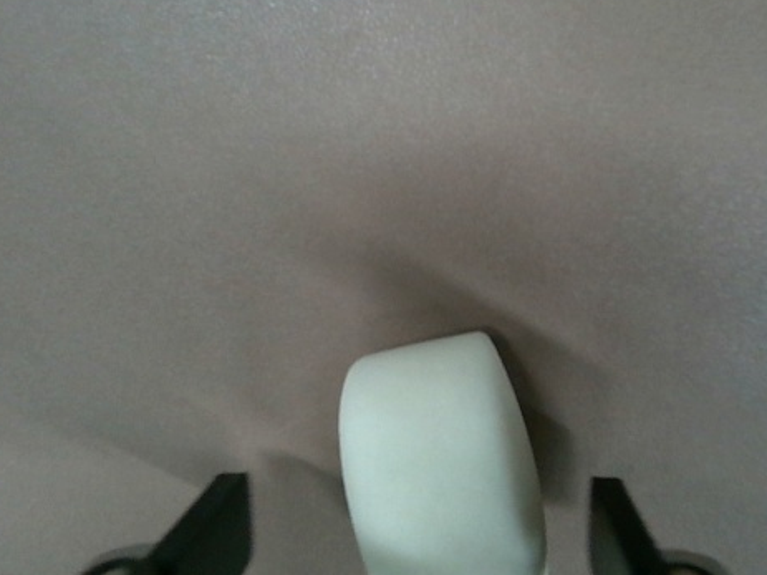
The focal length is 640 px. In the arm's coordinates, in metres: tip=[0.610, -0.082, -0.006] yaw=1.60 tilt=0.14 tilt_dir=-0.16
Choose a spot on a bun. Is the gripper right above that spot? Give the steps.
Bun: at (444, 502)
Where the gripper would land: (418, 520)
Error right in the picture ≈ 0.010 m
Error up in the picture ≈ 0.028 m
Picture right, in the arm's axes = (cos(yaw), sin(yaw)) = (cos(1.60), sin(1.60)) = (-0.029, 1.000)
Picture up, in the arm's axes = (-sin(yaw), cos(yaw)) = (-1.000, -0.029)
Move = error right × picture right + error up × picture up = 0.010 × (-0.029, 1.000) + 0.028 × (-1.000, -0.029) = (-0.028, 0.009) m
New position = tip + move = (0.610, -0.082) + (-0.028, 0.009) = (0.582, -0.073) m
Distance to move = √((-0.028)² + 0.009²) = 0.029 m
Lined up (within 0.02 m)? 0.029 ≥ 0.02, so no
